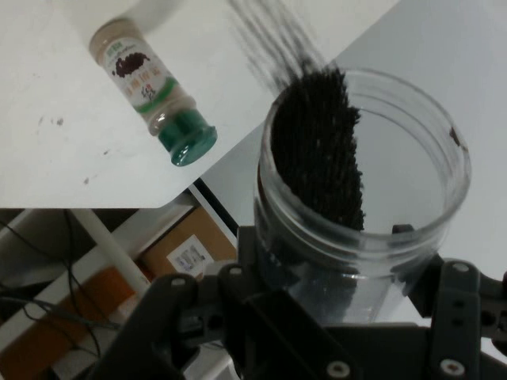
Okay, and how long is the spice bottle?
0.108m
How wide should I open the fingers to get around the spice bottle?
0.034m
